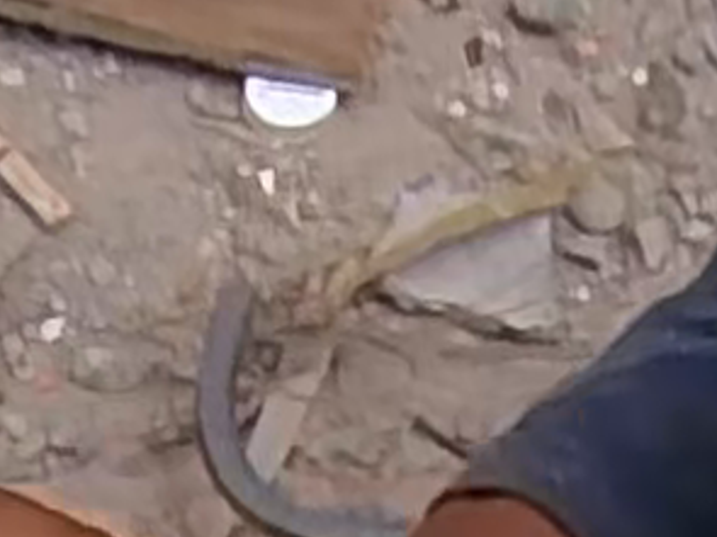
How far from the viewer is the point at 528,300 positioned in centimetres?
72.6

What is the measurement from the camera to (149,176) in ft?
2.536

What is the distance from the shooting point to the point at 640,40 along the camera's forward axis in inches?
32.17

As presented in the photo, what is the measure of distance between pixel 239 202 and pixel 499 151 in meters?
0.114

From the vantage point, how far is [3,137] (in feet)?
2.528

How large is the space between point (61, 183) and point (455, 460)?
0.707ft

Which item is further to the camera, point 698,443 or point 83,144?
point 83,144

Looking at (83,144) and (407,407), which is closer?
(407,407)

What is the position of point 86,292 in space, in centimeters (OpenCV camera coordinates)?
(-11.1, 1.0, 73.9)

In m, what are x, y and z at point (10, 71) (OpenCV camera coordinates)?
(-0.154, -0.087, 0.800)

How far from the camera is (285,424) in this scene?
69.2 cm

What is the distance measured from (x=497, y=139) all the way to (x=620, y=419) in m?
0.478

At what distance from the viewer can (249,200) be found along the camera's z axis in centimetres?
76.3

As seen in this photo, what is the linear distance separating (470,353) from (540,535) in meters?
0.419

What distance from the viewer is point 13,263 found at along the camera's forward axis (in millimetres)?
734

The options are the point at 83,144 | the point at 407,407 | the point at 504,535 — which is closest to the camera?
the point at 504,535

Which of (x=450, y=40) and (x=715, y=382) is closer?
(x=715, y=382)

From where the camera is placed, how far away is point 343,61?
798mm

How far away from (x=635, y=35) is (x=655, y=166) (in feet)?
0.236

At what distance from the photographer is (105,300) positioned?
73.7 centimetres

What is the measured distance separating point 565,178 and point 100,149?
19.7 cm

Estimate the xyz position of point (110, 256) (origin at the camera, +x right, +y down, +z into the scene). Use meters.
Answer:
(-0.103, -0.005, 0.753)

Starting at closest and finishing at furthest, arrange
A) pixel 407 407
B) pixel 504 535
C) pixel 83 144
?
pixel 504 535 → pixel 407 407 → pixel 83 144
